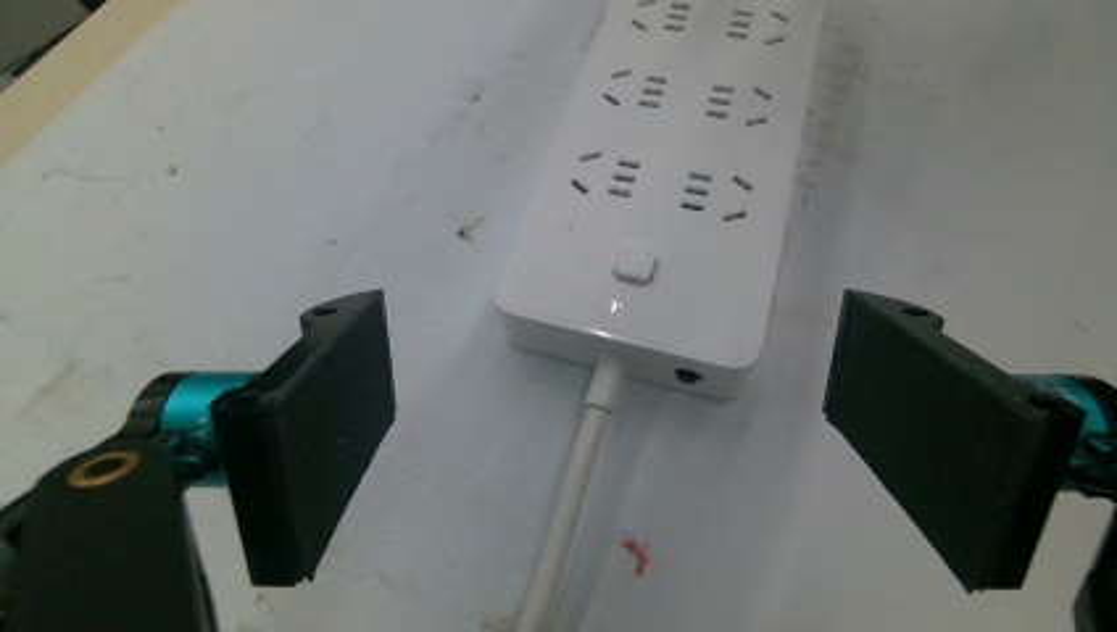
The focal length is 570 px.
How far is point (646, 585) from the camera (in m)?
0.169
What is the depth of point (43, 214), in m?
0.269
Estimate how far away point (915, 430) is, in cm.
8.6
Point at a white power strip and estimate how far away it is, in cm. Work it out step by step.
Position in the image: (665, 159)
Edges: (548, 157), (789, 203)
Size in the image = √((789 − 548)² + (203 − 157)²) = 245 px
True size ≈ 8.5 cm
Distance from the camera = focal length × true size / size in the image = 570 × 8.5 / 245 = 19.8 cm
